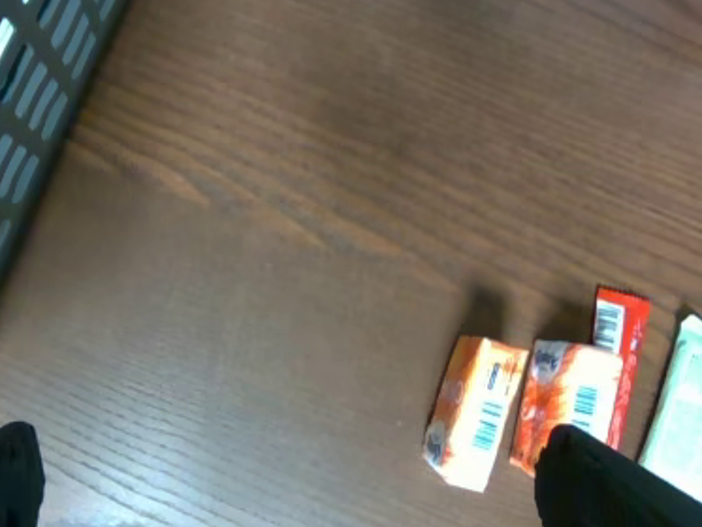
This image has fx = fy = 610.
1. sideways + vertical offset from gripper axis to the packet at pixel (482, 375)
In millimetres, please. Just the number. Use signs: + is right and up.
100, -124
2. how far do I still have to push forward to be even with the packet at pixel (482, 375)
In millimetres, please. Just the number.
176
